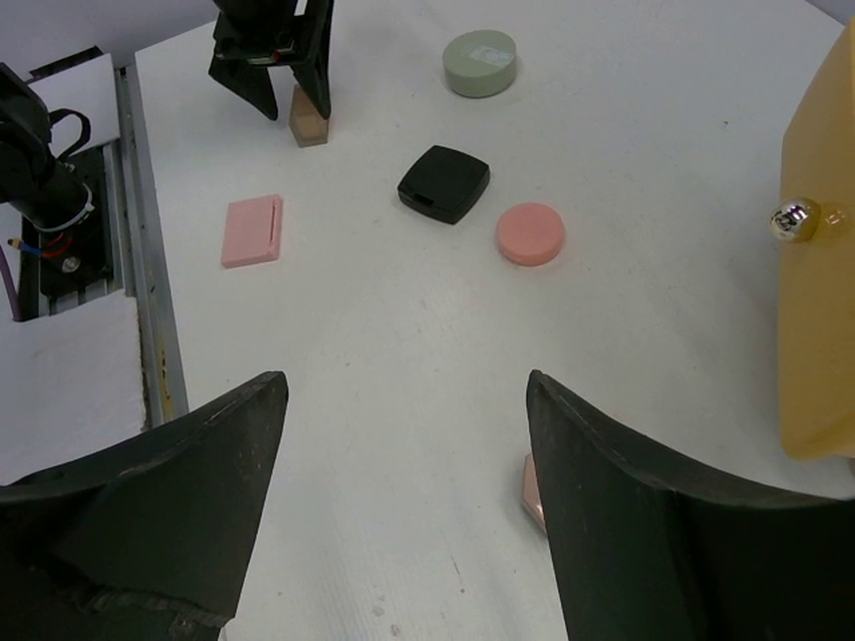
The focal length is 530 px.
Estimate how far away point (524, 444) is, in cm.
36.6
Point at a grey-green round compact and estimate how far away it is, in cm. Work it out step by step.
Pixel: (480, 64)
Edges: (442, 64), (516, 64)
Apparent size = 516 - 442 = 74 px
True size ≈ 7.5 cm
Distance from the camera = focal length * true size / apparent size = 530 * 7.5 / 74 = 53.7 cm
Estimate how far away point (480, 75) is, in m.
0.52
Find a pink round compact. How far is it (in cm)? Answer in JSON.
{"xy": [531, 235], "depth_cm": 42.9}
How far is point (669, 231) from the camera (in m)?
0.43
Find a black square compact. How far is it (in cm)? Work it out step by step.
Pixel: (444, 184)
Edges: (424, 215), (463, 153)
Apparent size = sqrt((463 - 424)^2 + (215 - 153)^2) = 73 px
True size ≈ 7.0 cm
Distance from the camera = focal length * true size / apparent size = 530 * 7.0 / 73 = 50.8 cm
